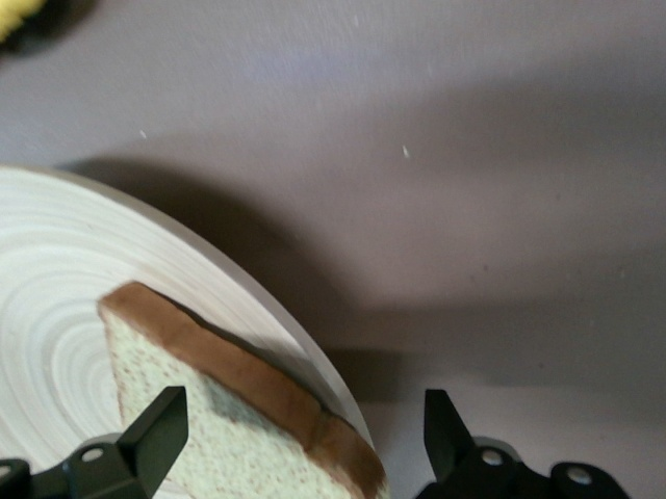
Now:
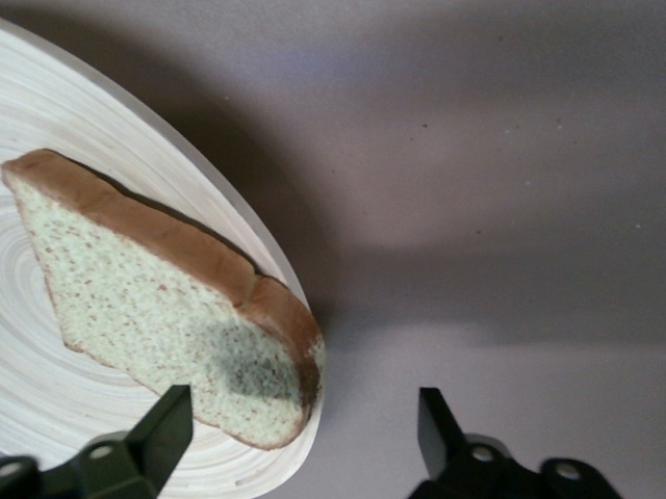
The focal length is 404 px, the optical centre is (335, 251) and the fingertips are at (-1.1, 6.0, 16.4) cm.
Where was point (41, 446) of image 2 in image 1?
out of view
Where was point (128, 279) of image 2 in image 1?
[199, 408]
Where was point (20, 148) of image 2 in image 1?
[113, 278]
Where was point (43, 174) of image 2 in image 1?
[133, 309]
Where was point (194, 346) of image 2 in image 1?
[257, 477]
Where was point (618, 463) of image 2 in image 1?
out of view
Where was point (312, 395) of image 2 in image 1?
out of view
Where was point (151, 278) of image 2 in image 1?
[223, 411]
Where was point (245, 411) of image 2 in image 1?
out of view
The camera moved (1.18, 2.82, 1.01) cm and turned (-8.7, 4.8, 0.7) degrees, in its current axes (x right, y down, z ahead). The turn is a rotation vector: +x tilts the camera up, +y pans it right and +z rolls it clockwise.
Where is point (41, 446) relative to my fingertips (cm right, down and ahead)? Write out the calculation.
In image 1: out of view, so can't triangulate
Depth by eye ~ 28.9 cm
Right of the camera ~ -21.3 cm
Down from the camera ~ 14.2 cm
From the fingertips = (right, down, depth) - fingertips = (-21.3, 14.2, 28.9) - (-1.1, 6.0, 16.4) = (-20.2, 8.2, 12.5) cm
Would the fingertips close on that exact spot? no
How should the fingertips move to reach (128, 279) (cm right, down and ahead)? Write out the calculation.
In image 1: (199, 408)
Lens distortion: small
Without the rotation = (199, 408) rotated by (8.7, -4.8, -0.7) degrees = (169, 346)
Disparity in y = 346 - 279 = 67 px
Pixels from centre = 346 - 251 = 95 px
Depth = (focal length * move down - pixels from centre * move ahead) / disparity = (404 * 2.82 - 95 * 1.01) / 67 = (1139.28 - 95.95) / 67 = 1043.33 / 67 = 15.6 cm
Right of the camera = (x - centre x) * depth / focal length = (128 - 335) * 15.6 / 404 = -8.0 cm
Down from the camera = (y - centre y) * depth / focal length = (279 - 251) * 15.6 / 404 = 1.1 cm
From the fingertips = (right, down, depth) - fingertips = (-8.0, 1.1, 15.6) - (-1.1, 6.0, 16.4) = (-6.9, -4.9, -0.8) cm
Would the fingertips close on that exact spot? no
